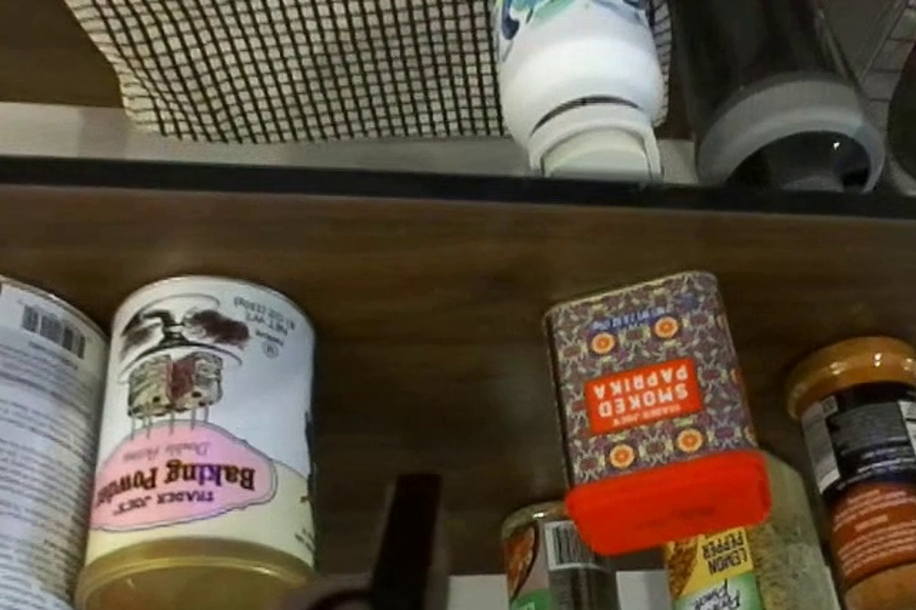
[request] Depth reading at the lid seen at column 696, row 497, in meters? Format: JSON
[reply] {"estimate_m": 0.334}
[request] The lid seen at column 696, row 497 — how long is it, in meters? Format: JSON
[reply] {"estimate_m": 0.063}
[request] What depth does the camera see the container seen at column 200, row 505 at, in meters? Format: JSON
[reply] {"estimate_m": 0.299}
